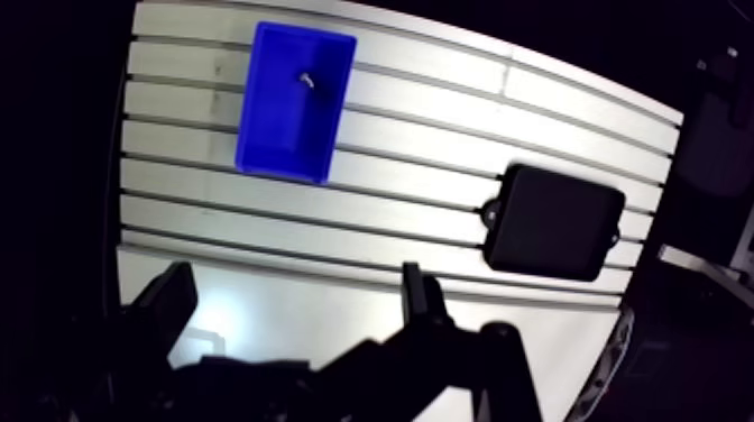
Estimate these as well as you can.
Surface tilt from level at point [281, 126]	3°
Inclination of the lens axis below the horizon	71°
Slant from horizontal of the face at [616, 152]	0°
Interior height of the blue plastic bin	0.07 m
